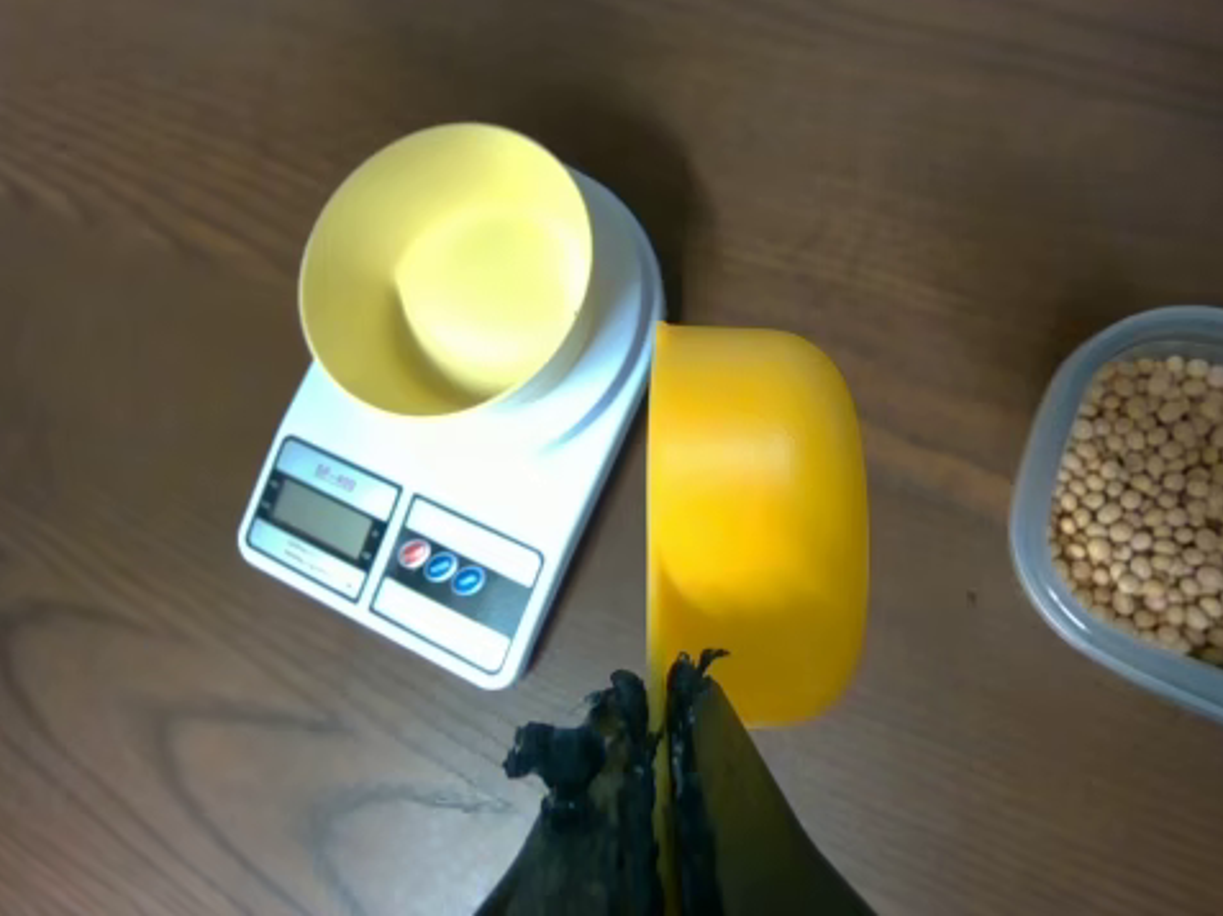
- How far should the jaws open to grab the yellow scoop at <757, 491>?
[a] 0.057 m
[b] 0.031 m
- b
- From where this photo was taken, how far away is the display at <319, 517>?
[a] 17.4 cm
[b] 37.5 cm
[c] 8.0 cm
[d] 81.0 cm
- b
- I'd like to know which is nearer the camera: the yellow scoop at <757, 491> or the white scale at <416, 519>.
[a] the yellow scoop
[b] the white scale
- a
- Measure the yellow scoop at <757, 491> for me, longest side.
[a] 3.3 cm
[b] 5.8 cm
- b
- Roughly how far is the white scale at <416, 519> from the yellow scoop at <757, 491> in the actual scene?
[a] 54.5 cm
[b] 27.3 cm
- b
